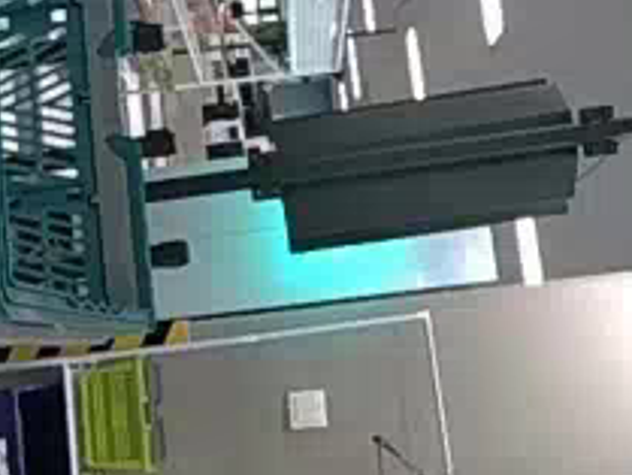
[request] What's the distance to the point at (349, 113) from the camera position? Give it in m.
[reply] about 1.66 meters
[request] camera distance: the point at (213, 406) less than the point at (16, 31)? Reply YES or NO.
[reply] NO
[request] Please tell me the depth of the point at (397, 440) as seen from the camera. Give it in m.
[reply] about 2.18 meters
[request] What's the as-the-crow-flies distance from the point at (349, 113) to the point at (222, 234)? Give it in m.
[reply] about 0.81 meters
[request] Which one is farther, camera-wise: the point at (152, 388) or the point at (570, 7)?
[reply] the point at (570, 7)
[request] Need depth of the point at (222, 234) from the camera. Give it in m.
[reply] about 2.30 meters
